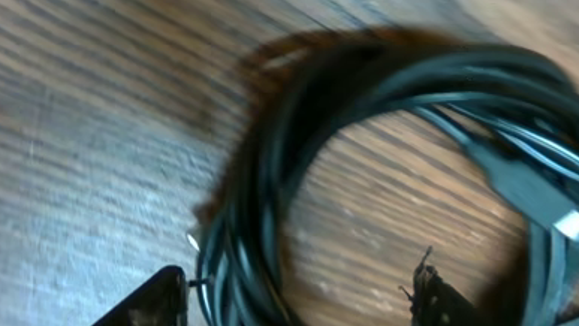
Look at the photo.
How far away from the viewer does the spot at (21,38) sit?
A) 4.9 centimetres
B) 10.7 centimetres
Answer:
B
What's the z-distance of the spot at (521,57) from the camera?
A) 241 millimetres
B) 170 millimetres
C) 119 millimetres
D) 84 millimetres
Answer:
C
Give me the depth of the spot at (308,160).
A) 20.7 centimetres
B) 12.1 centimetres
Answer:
B
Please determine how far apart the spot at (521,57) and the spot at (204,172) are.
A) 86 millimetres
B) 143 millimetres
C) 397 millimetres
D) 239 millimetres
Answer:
A
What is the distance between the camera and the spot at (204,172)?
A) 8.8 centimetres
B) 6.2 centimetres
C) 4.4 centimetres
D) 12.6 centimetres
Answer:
D
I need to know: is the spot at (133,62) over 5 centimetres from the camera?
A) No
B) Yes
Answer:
B
